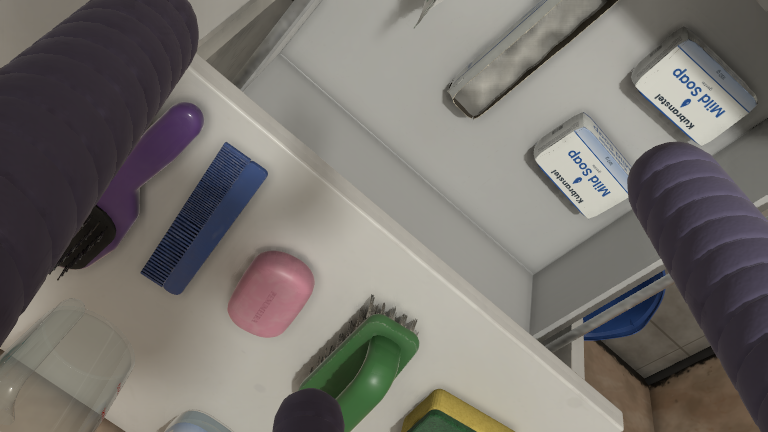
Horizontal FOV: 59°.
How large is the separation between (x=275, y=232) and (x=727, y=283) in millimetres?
472

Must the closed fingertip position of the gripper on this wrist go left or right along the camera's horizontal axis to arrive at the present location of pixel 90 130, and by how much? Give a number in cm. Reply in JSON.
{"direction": "left", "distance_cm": 3.0}

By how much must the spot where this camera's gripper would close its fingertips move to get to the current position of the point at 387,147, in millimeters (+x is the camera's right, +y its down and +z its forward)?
(5, -74, 588)

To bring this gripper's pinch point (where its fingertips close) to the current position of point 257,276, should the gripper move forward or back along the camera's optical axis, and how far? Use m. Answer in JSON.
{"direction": "forward", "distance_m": 0.396}

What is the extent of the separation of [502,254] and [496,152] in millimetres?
124

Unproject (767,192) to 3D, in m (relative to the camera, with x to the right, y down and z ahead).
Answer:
(0.314, -0.019, 0.556)

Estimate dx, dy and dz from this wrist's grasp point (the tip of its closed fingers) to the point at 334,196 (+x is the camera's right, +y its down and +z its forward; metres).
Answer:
(-0.037, -0.015, 0.373)

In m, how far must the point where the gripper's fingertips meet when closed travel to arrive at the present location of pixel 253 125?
0.372

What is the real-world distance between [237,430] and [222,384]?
69mm

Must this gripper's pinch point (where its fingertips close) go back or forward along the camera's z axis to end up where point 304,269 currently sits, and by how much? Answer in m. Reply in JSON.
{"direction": "forward", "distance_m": 0.405}

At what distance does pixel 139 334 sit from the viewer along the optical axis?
0.657m

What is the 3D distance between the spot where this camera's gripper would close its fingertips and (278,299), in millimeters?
420

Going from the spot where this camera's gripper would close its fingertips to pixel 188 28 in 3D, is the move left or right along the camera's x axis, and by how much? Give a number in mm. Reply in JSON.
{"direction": "left", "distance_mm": 30}

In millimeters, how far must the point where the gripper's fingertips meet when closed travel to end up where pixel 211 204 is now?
423

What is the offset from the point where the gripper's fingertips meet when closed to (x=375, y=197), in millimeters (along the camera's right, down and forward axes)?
(-7, -18, 520)

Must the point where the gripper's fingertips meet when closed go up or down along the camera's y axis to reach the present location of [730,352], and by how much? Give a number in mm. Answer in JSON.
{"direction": "down", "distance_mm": 18}

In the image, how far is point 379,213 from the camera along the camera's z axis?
0.530m

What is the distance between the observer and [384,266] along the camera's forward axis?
542 mm

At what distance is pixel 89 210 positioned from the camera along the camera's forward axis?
72mm

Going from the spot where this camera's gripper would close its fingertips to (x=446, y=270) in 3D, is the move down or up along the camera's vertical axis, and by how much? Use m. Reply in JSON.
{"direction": "down", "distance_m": 0.044}
